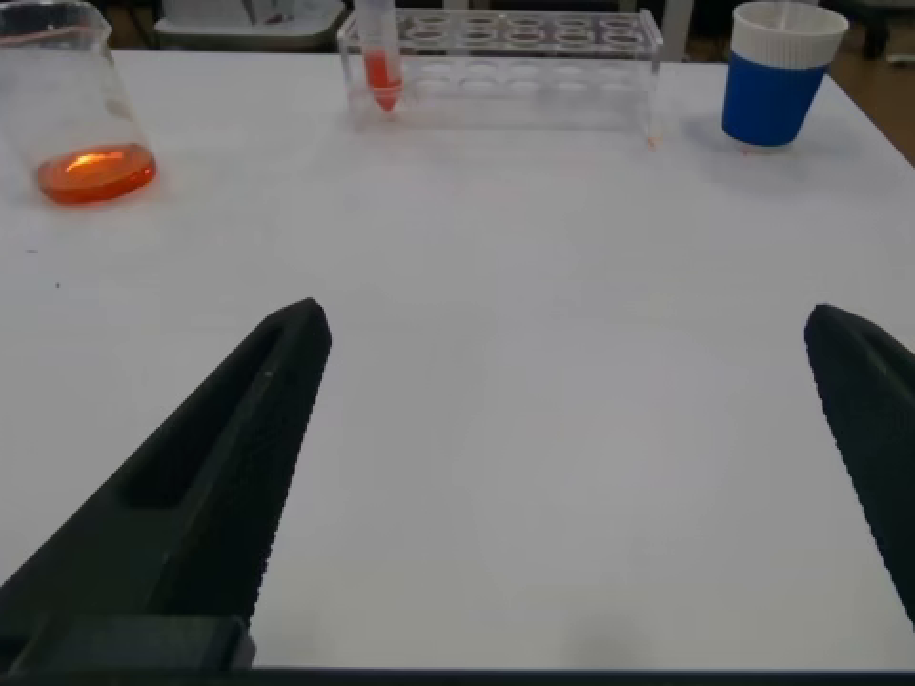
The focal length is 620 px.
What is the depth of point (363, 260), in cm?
37.9
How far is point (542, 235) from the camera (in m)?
0.401
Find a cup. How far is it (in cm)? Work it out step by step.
Location: (757, 94)
Edges: (729, 68), (820, 80)
Size in pixels = √((820 − 729)² + (80 − 68)²) = 92 px
Actual size ≈ 6.4 cm
Distance from the camera = focal length × actual size / size in pixels = 620 × 6.4 / 92 = 43.1 cm
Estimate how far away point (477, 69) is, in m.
0.498
